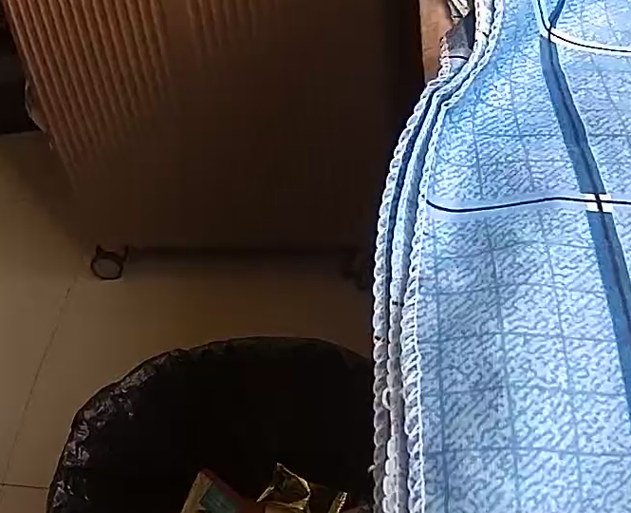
Subtracting the depth of the point at (482, 503) from that of the point at (367, 282) gives 90 cm.
The range from the camera to the point at (104, 36) is 83 cm.
Out of the point at (166, 126) and the point at (257, 380), closest to the camera is the point at (257, 380).
When the point at (219, 22) and the point at (576, 21) are compared by distance to the camera, the closer is the point at (576, 21).
Taking depth into account, the point at (104, 36) and the point at (219, 22) are 15 cm apart.
